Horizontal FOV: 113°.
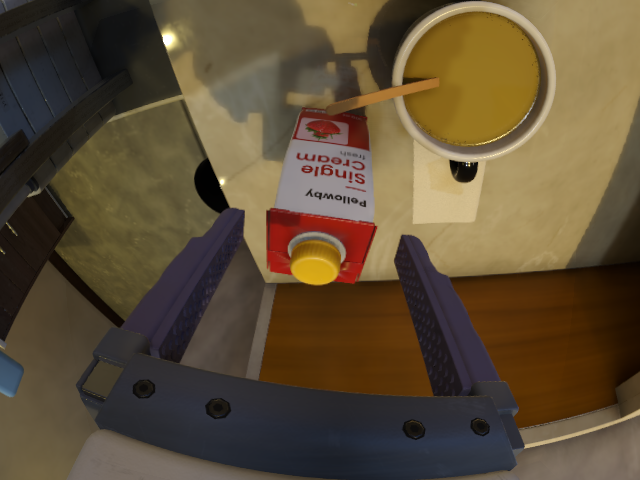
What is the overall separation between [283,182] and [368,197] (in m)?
0.047

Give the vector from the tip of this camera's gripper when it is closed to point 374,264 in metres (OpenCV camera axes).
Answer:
(0.063, 0.031, 0.210)

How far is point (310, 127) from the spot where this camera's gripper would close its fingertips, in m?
0.091

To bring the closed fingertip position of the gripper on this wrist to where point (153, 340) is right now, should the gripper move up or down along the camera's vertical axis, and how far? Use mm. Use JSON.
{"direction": "down", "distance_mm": 29}

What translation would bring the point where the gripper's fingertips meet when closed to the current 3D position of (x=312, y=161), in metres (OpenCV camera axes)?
(-0.005, -0.044, 0.020)

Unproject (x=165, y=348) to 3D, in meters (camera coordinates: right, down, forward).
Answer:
(-0.041, 0.029, 0.076)

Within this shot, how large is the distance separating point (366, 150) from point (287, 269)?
0.092 m

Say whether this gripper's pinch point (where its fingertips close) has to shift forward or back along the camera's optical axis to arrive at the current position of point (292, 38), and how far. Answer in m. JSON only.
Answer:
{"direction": "forward", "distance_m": 0.032}

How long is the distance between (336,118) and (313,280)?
0.126 meters

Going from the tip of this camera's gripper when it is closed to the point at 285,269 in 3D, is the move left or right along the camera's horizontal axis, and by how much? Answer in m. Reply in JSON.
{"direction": "left", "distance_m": 0.022}

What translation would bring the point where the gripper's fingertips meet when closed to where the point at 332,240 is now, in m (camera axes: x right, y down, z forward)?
(0.006, 0.002, 0.002)

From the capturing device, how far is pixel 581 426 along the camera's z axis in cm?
22.3

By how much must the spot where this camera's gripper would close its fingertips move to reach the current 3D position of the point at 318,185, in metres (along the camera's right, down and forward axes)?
(-0.002, -0.027, 0.006)

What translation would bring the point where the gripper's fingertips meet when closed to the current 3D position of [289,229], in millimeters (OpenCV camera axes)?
(-17, -3, 0)

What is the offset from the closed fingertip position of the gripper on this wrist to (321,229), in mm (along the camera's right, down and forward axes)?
(0, -3, -2)

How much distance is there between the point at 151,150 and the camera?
123.6cm

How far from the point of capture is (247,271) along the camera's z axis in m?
0.521

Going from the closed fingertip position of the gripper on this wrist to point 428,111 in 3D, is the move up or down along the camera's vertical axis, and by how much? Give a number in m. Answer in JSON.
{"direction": "up", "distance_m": 0.077}

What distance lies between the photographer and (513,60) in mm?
148

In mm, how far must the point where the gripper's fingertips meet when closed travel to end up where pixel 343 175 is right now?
40
